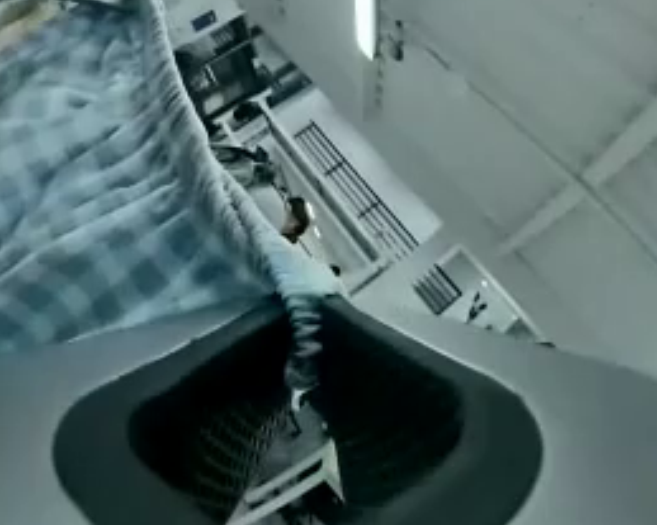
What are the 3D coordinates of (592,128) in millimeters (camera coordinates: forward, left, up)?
(1750, -1436, 612)

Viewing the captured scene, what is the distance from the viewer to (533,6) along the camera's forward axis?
1488 millimetres

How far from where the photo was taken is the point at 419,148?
12.304 ft

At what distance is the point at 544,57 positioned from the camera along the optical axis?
66.26 inches

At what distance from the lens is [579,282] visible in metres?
2.82

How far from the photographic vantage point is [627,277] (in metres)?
2.27

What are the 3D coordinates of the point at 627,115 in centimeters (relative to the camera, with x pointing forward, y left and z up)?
(150.2, -147.3, 58.6)

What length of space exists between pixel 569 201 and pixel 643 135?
0.76 m

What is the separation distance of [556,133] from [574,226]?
75.7cm

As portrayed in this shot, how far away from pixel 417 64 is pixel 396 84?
53.2cm

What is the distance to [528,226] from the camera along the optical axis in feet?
8.64

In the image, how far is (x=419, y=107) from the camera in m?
3.20

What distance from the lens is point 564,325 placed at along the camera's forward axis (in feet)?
10.83

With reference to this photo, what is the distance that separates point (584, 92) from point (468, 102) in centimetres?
103.1

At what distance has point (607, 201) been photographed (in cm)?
197.6

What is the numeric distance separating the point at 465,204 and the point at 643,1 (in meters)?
2.59

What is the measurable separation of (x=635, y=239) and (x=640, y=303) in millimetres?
576

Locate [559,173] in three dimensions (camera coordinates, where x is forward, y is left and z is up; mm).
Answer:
(2231, -1489, 474)
